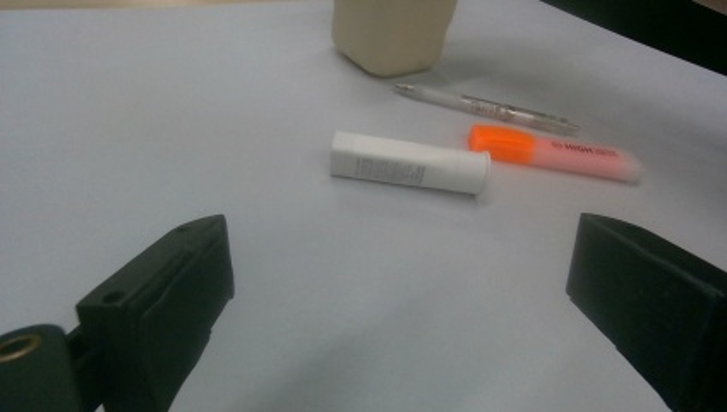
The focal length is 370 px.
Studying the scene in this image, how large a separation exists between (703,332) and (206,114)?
252mm

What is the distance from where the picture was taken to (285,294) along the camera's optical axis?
15.8cm

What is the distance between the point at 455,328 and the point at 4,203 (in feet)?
0.692

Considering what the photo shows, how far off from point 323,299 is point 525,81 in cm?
30.7

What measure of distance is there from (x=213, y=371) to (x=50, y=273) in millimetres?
81

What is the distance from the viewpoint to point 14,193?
0.572 ft

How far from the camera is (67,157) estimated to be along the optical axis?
19.6 centimetres

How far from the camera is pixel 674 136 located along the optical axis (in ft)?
1.059

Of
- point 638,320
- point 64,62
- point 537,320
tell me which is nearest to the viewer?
point 638,320

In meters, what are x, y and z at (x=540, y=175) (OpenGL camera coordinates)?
(0.119, 0.020, -0.249)

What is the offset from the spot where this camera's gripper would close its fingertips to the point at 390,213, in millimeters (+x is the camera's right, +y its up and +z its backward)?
(5, 3, -88)

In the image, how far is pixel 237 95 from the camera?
0.262 metres

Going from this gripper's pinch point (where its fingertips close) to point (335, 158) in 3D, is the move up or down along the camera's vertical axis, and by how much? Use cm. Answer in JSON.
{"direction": "up", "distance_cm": 3.4}

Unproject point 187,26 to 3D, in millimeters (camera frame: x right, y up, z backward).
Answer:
(-158, 161, -331)

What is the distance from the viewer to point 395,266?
177 millimetres

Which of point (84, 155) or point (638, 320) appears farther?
point (84, 155)

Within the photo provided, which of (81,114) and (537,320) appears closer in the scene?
(537,320)

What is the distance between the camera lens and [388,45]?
28.9cm

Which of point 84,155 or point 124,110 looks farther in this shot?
point 124,110

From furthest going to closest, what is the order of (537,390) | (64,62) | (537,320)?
(64,62) → (537,320) → (537,390)

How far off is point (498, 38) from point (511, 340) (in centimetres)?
38.3

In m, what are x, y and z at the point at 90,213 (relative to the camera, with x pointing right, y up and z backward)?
(-0.128, -0.003, -0.172)

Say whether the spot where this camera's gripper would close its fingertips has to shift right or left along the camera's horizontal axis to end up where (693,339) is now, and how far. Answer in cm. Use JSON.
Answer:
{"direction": "right", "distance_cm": 4.5}

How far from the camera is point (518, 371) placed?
0.489ft

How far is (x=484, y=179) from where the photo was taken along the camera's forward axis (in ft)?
0.683

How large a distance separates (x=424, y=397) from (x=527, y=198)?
0.469ft

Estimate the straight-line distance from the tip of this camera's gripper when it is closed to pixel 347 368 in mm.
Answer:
62
